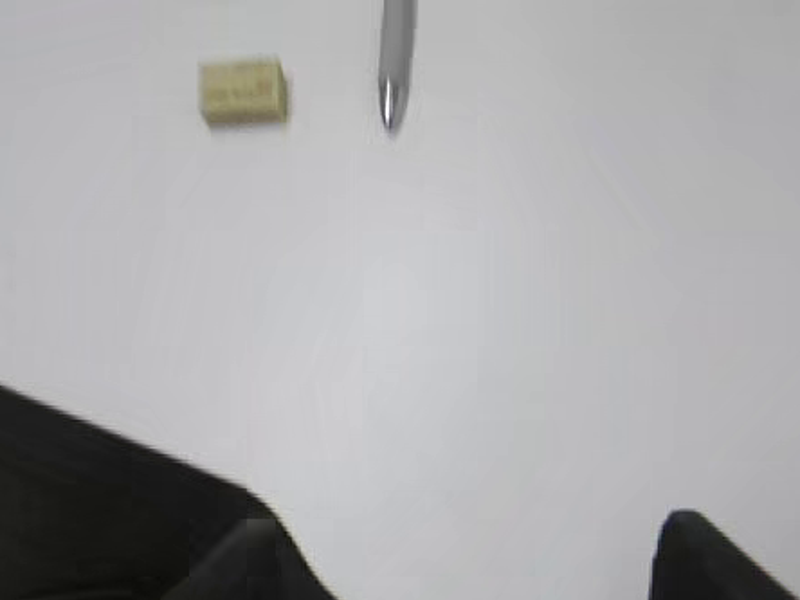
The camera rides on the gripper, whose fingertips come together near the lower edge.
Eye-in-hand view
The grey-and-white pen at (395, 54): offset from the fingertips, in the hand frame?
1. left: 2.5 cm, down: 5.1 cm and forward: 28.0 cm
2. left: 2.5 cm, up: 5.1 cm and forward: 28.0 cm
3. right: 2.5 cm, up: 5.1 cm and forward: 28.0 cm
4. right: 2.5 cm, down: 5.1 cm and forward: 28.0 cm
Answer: 2.
